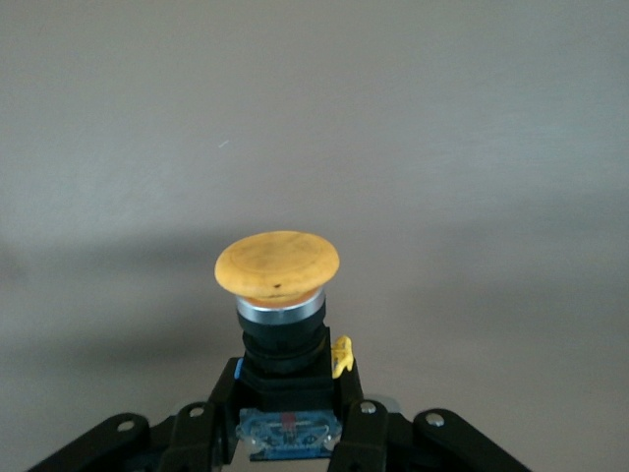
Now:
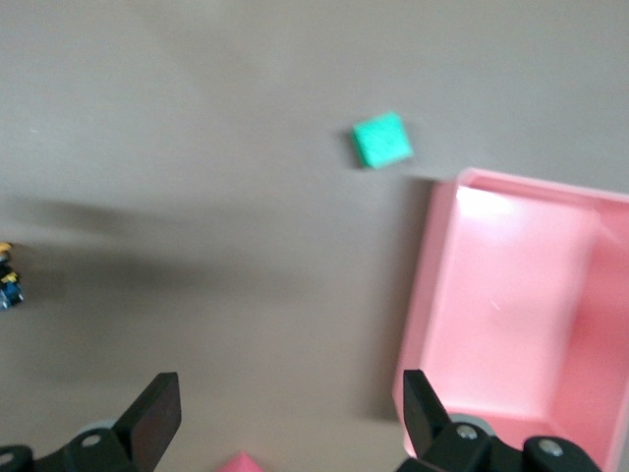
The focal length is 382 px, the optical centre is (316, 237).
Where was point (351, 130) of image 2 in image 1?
out of view
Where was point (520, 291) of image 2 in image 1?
out of view
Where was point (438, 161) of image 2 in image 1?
out of view
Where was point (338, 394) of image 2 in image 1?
out of view
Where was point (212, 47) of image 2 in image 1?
out of view
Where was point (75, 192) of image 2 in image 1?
[291, 220]
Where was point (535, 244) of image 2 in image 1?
out of view
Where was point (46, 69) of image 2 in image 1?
[232, 53]
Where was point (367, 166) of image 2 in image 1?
out of view
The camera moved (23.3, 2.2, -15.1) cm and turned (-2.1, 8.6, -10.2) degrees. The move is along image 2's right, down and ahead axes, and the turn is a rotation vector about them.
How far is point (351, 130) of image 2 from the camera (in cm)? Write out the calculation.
Same point in image 1: out of view, so can't triangulate
Estimated depth: about 46.8 cm
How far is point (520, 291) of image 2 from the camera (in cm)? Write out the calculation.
Same point in image 1: out of view, so can't triangulate
Estimated depth: about 50.4 cm
